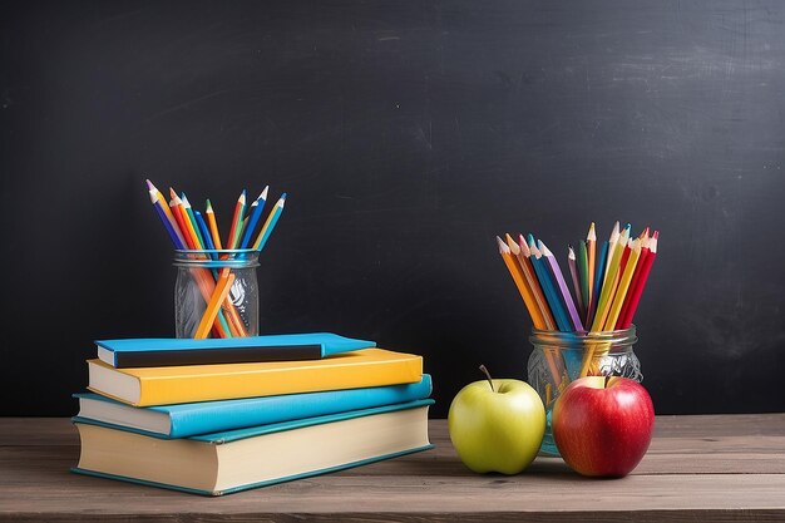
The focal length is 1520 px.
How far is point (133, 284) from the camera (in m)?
1.35
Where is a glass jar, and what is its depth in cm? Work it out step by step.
Position in the image: (577, 364)
Edge pixels: (532, 386), (635, 332)
Apparent size = √((635 − 532)² + (386 − 332)²) = 116 px
Physical size ≈ 9.3 cm
Depth = focal length × physical size / apparent size = 1520 × 9.3 / 116 = 121.9 cm
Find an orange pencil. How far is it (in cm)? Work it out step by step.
Position in the image: (526, 295)
Edge pixels: (497, 236), (559, 383)
Apparent size = √((559 − 497)² + (383 − 236)²) = 160 px
Physical size ≈ 12.9 cm
Depth = focal length × physical size / apparent size = 1520 × 12.9 / 160 = 122.5 cm
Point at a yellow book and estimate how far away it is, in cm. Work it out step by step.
Position in the image: (253, 376)
Edge pixels: (88, 386), (421, 366)
Apparent size = √((421 − 88)² + (386 − 366)²) = 334 px
Physical size ≈ 24.9 cm
Depth = focal length × physical size / apparent size = 1520 × 24.9 / 334 = 113.3 cm
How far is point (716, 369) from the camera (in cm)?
137.4
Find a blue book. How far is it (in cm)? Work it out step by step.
Position in the image: (255, 450)
Edge pixels: (74, 468), (425, 433)
Apparent size = √((425 − 74)² + (468 − 433)²) = 353 px
Physical size ≈ 26.1 cm
Depth = focal length × physical size / apparent size = 1520 × 26.1 / 353 = 112.4 cm
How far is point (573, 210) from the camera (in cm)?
136.7
